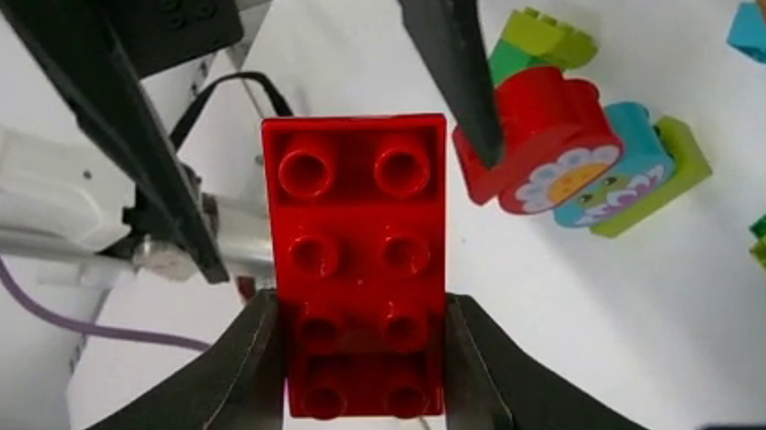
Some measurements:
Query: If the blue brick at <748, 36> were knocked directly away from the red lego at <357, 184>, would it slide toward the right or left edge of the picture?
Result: right
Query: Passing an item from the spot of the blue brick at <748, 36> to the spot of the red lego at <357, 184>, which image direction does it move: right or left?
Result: left
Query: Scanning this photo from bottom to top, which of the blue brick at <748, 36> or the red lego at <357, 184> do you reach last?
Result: the blue brick
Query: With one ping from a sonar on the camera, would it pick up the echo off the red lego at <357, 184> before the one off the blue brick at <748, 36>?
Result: yes
